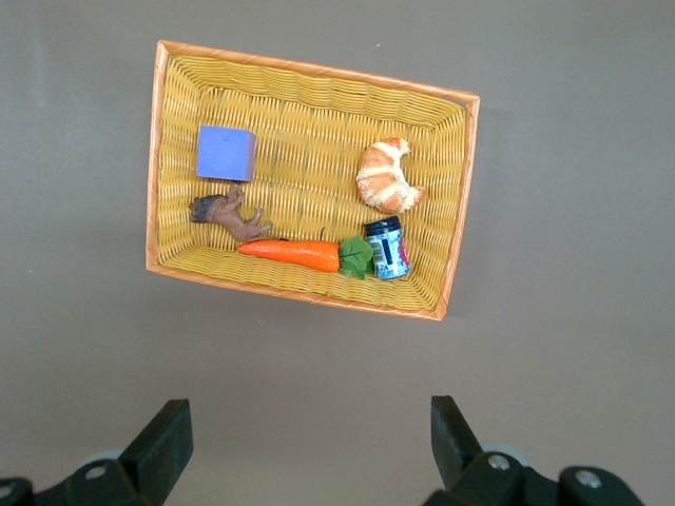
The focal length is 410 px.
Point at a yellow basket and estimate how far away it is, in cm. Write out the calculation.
Position in the image: (314, 116)
Endpoints: (150, 157), (466, 208)
Apparent size = sqrt((466 - 150)^2 + (208 - 157)^2) = 320 px
True size ≈ 39.9 cm
Depth = focal length * true size / apparent size = 410 * 39.9 / 320 = 51.1 cm
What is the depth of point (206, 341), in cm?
60.0
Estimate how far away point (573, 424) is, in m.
0.619
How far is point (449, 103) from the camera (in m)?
0.501
